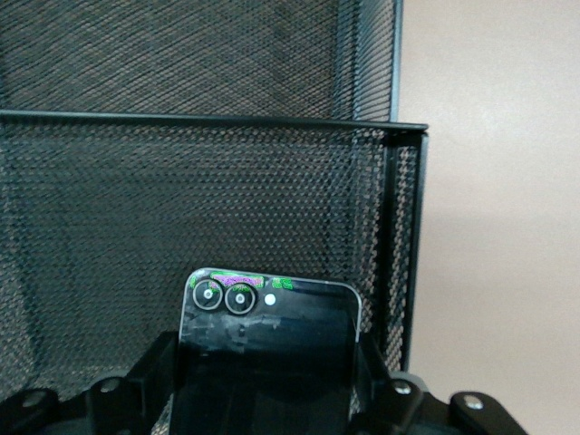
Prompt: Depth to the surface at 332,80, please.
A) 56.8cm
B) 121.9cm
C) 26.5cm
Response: C

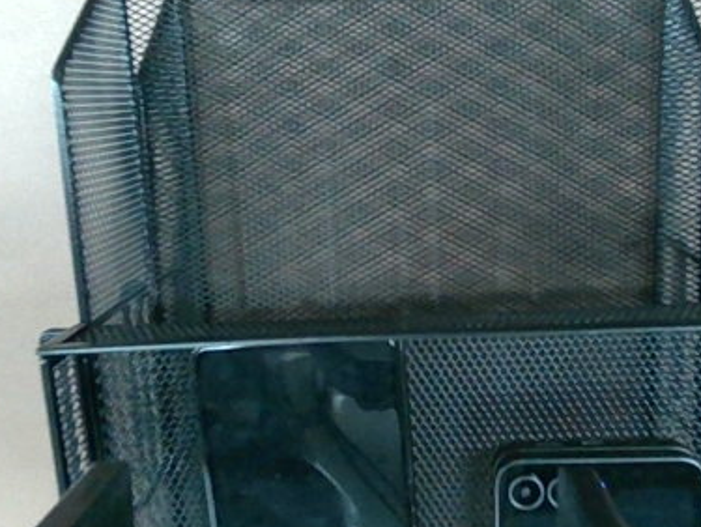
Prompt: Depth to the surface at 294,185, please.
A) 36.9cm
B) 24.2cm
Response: A

